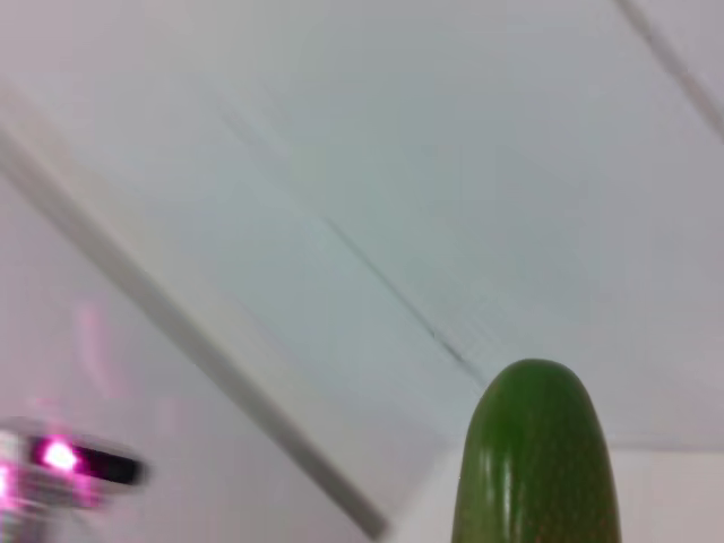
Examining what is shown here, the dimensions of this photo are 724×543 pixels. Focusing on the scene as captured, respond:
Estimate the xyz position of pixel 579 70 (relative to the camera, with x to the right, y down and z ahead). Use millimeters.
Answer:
(104, -101, 343)

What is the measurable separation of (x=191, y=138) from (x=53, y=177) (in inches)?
18.88

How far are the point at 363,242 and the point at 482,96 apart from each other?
0.234 meters

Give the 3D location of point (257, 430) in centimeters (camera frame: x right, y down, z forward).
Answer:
(-20.7, 29.0, 126.9)

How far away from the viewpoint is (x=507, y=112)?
0.390 m

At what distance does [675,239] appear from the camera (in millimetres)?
381

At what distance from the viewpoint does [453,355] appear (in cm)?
65.7

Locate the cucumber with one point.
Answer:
(542, 464)

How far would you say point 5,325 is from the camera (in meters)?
1.165

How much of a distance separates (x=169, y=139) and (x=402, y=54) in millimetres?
366

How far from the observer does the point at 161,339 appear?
4.008 feet

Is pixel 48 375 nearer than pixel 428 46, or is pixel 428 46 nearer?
pixel 428 46

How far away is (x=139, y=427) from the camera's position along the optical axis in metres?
1.221

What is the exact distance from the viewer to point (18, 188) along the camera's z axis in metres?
1.151

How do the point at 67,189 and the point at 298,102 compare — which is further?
the point at 67,189

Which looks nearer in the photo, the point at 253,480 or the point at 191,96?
the point at 191,96

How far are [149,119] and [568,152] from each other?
46.2 cm

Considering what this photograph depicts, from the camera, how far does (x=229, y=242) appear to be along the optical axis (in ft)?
2.648
